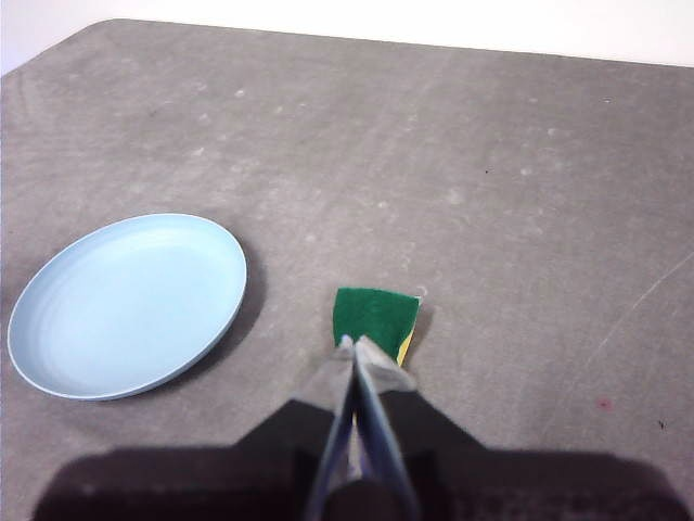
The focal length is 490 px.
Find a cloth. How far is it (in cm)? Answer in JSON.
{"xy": [374, 315], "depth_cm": 37.1}
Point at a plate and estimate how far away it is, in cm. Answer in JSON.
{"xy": [128, 303], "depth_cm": 44.1}
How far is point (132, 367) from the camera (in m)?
0.393
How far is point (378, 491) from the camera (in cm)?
8.9
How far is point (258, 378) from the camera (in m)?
0.384
